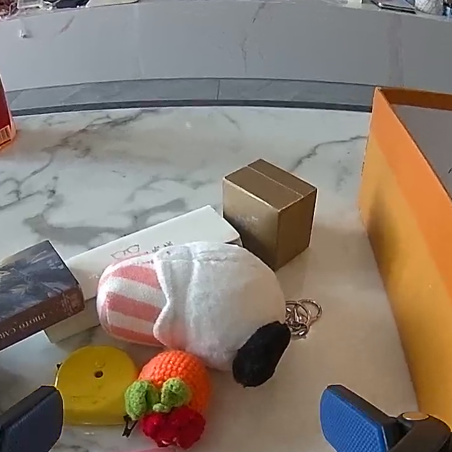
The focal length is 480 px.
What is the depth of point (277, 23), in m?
1.488
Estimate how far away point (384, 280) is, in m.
0.339
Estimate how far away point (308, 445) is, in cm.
25.7
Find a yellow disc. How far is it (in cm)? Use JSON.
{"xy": [94, 383], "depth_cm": 27.2}
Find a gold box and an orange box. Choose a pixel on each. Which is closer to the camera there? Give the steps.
Gold box: at (270, 210), depth ~ 32.6 cm
Orange box: at (436, 261), depth ~ 24.5 cm
Comparison: 24.5 < 32.6
Answer: orange box
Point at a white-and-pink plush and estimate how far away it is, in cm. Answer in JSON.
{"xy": [199, 300], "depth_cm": 25.8}
